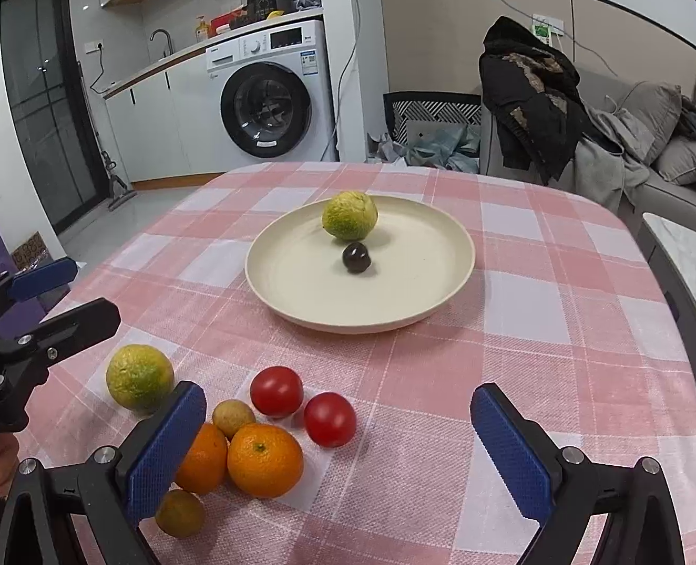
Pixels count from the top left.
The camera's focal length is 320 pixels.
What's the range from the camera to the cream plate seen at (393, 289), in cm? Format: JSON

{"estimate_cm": 27.2}

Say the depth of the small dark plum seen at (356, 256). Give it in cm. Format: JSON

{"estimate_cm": 28.3}

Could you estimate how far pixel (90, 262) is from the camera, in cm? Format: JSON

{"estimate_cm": 146.2}

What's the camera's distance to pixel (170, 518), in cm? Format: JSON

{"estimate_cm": 10.5}

